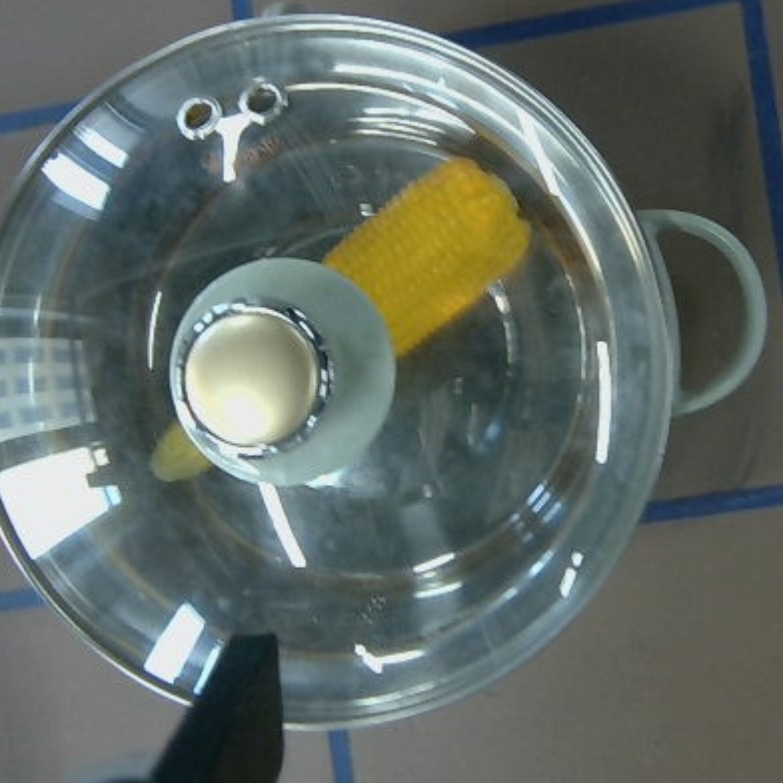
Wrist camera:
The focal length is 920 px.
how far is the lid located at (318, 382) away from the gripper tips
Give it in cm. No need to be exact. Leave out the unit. 12
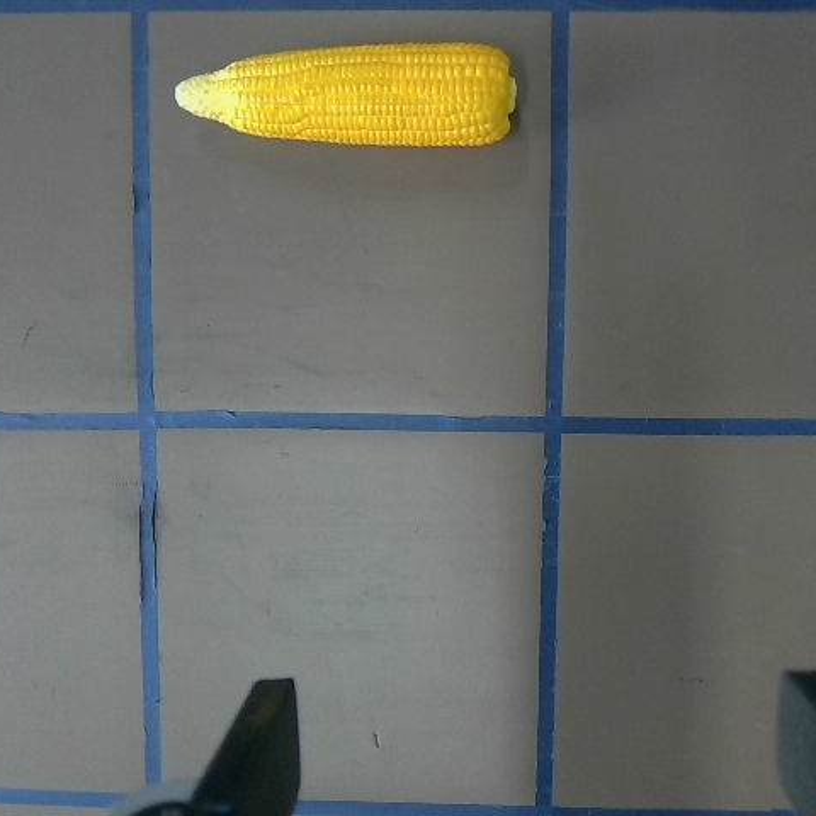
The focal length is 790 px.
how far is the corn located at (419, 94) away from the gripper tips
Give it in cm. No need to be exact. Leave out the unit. 33
